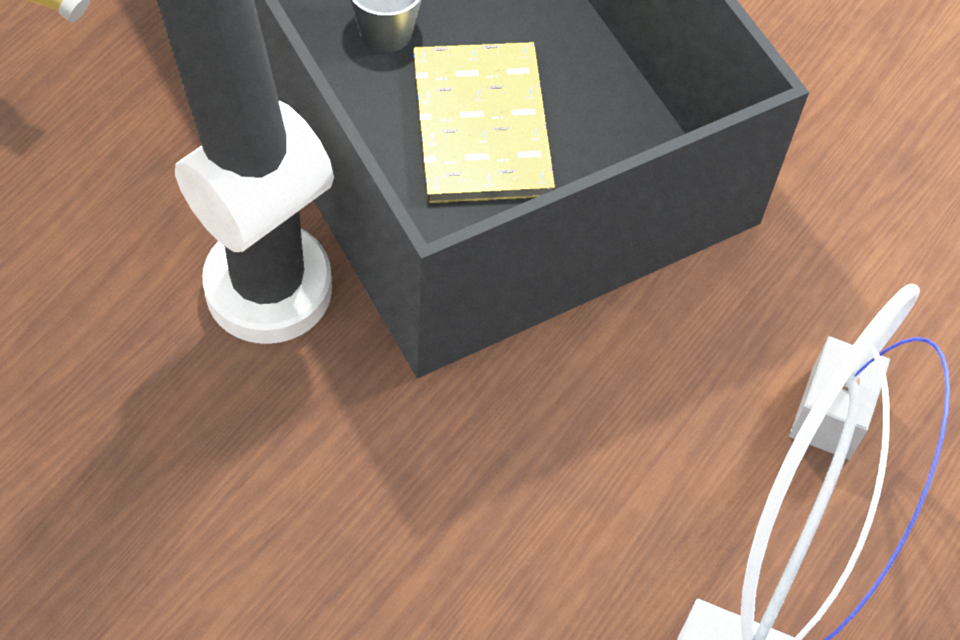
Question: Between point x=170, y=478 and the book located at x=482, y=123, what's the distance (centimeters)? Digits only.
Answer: 50

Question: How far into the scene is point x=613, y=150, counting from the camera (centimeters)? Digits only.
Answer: 168

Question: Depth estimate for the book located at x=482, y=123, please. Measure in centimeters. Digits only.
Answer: 166

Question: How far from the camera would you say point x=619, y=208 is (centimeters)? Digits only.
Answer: 145

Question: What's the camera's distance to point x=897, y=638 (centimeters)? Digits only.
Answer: 143

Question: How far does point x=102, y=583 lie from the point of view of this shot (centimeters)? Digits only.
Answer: 142

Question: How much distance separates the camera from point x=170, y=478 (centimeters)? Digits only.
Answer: 147

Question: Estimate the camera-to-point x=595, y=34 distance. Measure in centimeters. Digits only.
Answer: 175

